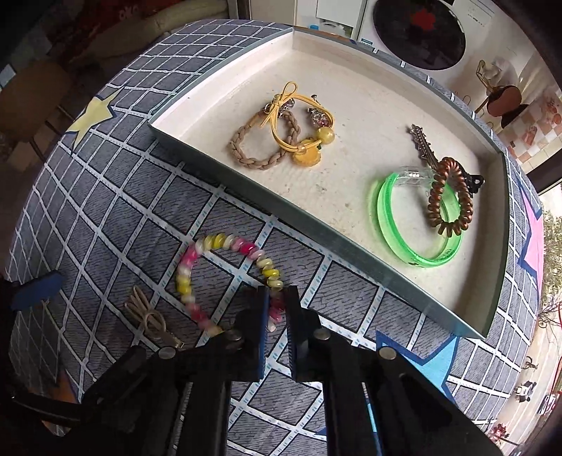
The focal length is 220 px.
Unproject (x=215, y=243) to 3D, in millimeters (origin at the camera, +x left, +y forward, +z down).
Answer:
(39, 136, 3)

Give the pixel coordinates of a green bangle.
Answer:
(418, 224)

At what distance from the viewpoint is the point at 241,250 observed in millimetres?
135

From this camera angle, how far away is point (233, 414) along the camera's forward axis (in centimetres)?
10.8

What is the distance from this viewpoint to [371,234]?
133 mm

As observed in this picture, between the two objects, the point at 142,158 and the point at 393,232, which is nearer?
the point at 393,232

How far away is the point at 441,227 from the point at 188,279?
0.588ft

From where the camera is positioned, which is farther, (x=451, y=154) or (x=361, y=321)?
(x=451, y=154)

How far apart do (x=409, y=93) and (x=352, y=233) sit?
18.8cm

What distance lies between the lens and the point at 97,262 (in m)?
0.13

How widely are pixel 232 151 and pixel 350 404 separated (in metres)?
0.16

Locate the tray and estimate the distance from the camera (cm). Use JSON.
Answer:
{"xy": [304, 221], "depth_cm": 11.2}

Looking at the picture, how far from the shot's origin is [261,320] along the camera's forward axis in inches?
3.59

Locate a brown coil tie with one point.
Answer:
(450,196)

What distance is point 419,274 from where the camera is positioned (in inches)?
4.98

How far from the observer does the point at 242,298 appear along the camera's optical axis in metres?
0.13

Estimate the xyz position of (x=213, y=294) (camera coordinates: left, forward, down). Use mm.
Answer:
(39, 128, 34)

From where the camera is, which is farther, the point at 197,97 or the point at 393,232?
the point at 197,97

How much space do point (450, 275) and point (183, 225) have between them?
20.3 cm

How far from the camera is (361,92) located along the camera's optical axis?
0.17 metres
